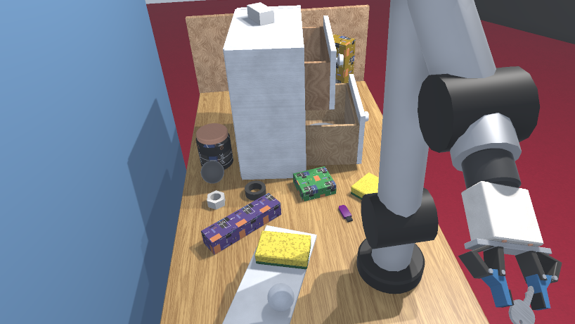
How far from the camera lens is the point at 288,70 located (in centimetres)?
85.6

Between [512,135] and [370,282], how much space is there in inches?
16.23

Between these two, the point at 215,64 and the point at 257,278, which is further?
the point at 215,64

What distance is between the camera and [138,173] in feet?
3.393

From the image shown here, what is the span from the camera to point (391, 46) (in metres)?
0.558

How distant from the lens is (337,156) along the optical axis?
1.027 m

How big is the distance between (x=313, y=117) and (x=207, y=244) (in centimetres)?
51.5

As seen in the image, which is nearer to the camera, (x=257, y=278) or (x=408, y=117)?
(x=408, y=117)

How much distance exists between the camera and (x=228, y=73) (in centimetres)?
86.1

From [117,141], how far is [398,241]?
0.622 metres

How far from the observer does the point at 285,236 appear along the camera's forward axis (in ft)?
2.450

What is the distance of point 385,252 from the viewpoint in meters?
0.737

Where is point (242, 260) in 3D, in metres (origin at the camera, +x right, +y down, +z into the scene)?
(-0.092, 0.200, 0.837)

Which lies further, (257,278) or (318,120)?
(318,120)

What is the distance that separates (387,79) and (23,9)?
52.4 cm

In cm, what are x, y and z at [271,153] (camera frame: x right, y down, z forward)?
(-3.8, -1.9, 98.9)

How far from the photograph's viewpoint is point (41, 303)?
57.0cm
